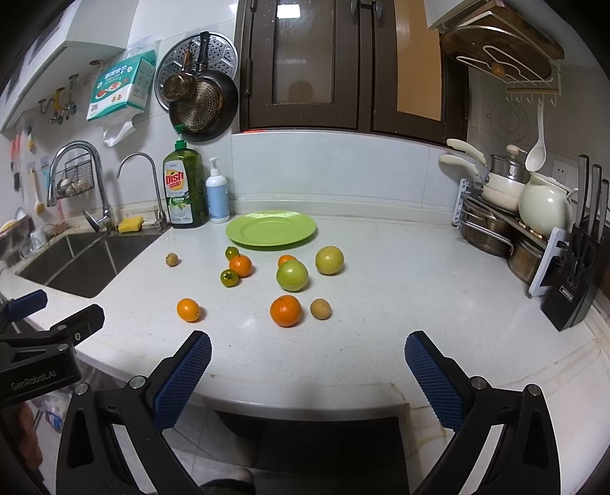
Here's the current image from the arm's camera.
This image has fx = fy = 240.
Planning a pinch grasp: is the small oval orange fruit @ (284, 312) narrower than the 3cm finger gap?
no
Which sits further from the lens, the brown round fruit @ (320, 310) or the green plate?
the green plate
How far does the camera sit from the small oval orange fruit @ (284, 312)?
29.6cm
